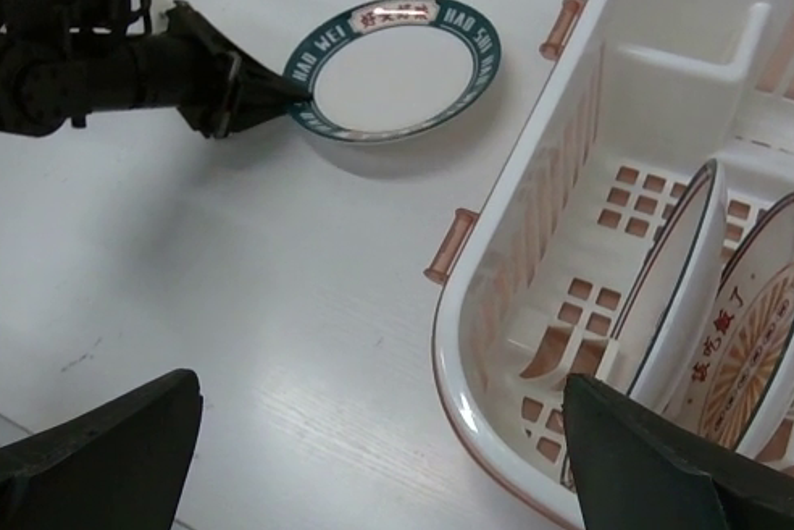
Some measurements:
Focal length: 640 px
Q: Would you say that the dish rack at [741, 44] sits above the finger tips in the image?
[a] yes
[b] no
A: a
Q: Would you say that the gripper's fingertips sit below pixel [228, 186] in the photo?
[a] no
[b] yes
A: b
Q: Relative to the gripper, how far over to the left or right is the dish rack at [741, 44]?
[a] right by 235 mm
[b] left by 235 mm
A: a
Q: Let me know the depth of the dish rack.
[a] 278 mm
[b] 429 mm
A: b
